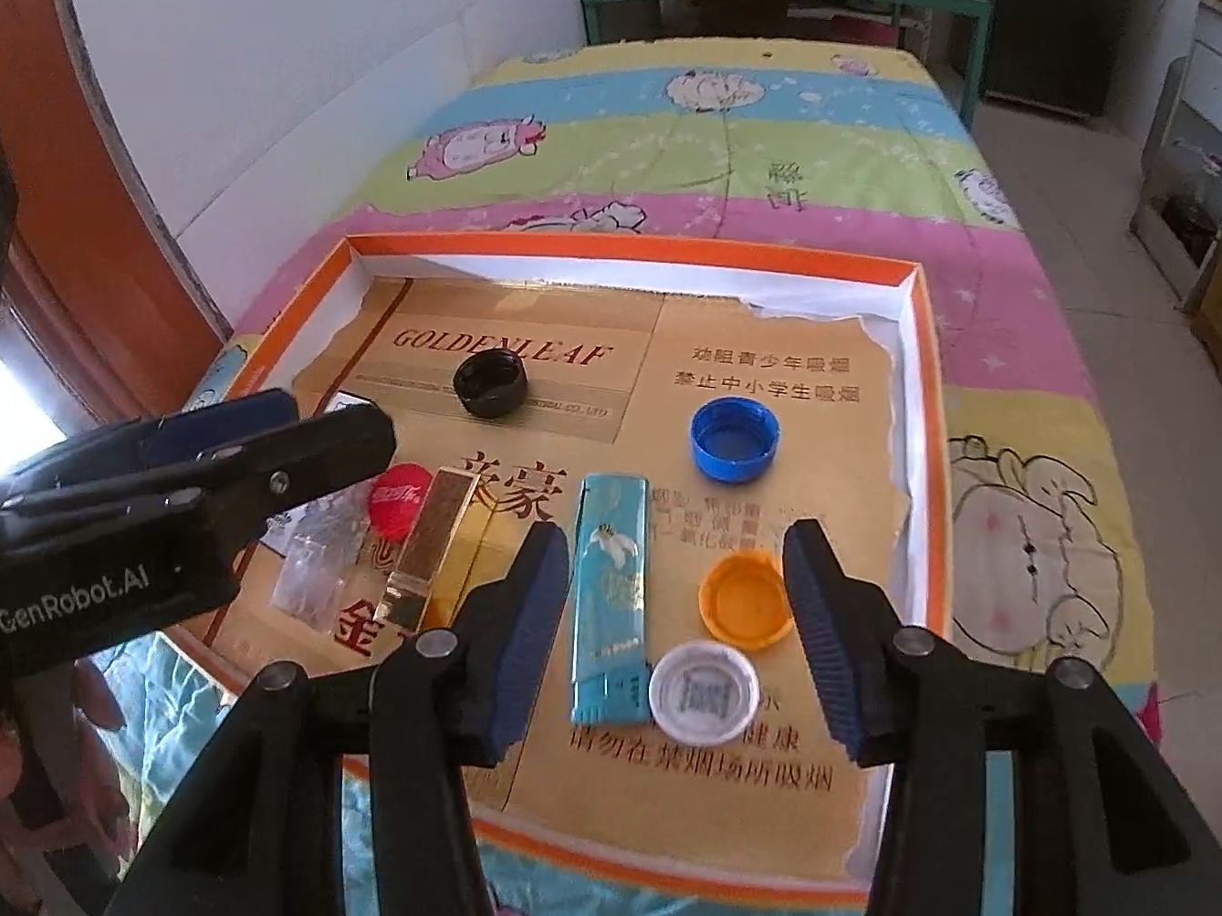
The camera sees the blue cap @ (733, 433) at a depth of 20.1cm.
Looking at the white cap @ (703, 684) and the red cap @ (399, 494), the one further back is the red cap.
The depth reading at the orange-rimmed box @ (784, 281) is 23.7cm.
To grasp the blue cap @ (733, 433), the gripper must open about 3.1cm.
